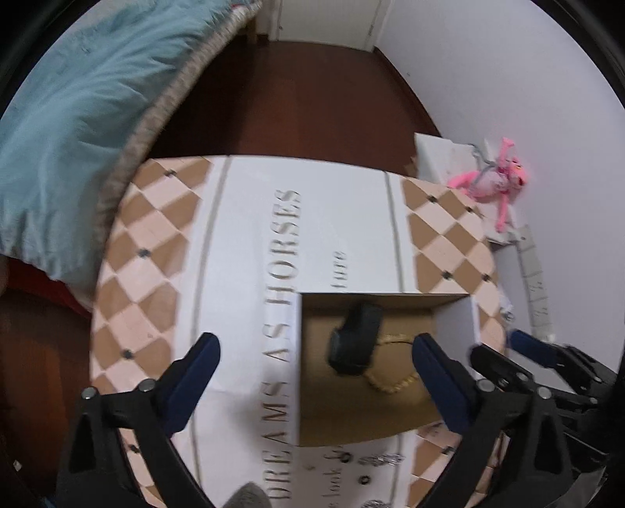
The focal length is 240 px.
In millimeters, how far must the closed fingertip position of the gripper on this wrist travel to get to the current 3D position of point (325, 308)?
97

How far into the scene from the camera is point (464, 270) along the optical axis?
29.6 cm

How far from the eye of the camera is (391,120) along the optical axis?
1.10 meters

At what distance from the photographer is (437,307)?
0.835 feet

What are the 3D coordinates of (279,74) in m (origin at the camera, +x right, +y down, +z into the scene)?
(-0.216, -1.191, 1.125)

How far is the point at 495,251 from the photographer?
2.474 ft

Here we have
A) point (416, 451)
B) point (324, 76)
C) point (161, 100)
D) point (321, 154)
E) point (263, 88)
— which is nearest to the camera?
point (416, 451)

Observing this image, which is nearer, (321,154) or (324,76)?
(321,154)

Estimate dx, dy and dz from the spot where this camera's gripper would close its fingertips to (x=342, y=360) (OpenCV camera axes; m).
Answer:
(0.024, 0.047, 0.064)

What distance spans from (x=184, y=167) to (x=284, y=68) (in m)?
1.45

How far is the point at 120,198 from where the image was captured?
0.981 ft

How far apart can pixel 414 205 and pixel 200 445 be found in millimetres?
405

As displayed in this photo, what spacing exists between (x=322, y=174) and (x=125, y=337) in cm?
32.2

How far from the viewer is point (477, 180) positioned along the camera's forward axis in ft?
2.15

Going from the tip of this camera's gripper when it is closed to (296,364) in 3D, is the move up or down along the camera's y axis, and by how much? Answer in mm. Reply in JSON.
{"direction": "down", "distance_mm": 35}

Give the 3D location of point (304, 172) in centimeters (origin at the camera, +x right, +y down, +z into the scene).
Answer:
(-1.4, -12.5, 30.5)

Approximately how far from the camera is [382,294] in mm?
189

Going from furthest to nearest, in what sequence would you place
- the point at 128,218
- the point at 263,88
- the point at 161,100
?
the point at 263,88, the point at 161,100, the point at 128,218

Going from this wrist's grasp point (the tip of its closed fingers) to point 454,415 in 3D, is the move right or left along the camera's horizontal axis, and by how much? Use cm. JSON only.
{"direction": "right", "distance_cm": 5.1}

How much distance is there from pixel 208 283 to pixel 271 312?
0.07m

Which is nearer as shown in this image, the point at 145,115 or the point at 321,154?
the point at 145,115

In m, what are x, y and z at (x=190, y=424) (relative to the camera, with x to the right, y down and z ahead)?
(-0.130, 0.165, 0.184)

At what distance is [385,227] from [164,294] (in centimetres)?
27.8

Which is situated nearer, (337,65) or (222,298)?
(222,298)

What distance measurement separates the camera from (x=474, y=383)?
66 mm

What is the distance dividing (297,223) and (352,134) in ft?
3.09

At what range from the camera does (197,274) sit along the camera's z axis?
0.783ft
